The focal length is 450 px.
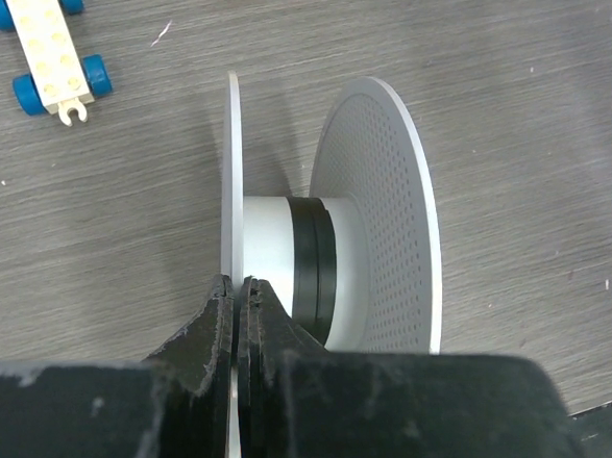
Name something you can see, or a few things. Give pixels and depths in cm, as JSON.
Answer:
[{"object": "spool", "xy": [378, 206], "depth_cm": 19.0}]

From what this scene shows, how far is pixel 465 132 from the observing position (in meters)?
0.39

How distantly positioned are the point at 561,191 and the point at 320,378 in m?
0.43

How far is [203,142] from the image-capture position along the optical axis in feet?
1.09

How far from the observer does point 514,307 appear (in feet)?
1.28

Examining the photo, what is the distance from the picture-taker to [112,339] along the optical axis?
1.007ft

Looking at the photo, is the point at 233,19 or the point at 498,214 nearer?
the point at 233,19

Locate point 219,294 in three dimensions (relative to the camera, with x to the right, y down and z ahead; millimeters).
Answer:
(-25, 18, 125)

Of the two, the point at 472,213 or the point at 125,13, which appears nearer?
the point at 125,13

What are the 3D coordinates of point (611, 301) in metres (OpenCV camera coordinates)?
(0.258, 0.062, 0.413)

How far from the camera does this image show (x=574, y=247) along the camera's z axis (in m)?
0.41

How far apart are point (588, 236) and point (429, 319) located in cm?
33.0

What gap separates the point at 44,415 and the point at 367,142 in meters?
0.18

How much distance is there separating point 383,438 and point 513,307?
1.303 ft

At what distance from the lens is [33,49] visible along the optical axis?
0.28 metres

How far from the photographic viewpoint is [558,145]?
41.0 cm

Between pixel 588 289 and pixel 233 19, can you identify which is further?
pixel 588 289

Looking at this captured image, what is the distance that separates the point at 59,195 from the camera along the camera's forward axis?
0.996 feet
